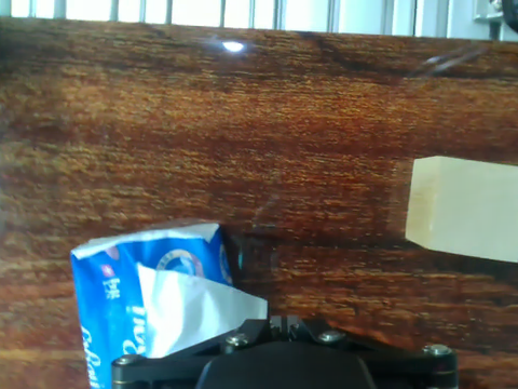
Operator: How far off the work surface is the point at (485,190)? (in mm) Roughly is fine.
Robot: ~60 mm
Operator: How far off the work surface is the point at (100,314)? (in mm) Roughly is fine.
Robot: ~33 mm
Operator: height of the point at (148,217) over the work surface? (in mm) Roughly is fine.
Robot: ~0 mm
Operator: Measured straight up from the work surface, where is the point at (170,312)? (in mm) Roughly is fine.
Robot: ~53 mm
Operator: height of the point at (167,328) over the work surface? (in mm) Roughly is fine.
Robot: ~53 mm
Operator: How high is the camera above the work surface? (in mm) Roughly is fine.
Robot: ~362 mm
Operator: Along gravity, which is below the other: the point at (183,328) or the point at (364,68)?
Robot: the point at (364,68)
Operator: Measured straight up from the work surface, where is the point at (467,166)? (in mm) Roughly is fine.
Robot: ~60 mm
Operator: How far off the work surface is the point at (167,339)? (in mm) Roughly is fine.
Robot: ~53 mm
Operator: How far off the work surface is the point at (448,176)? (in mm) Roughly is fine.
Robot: ~60 mm
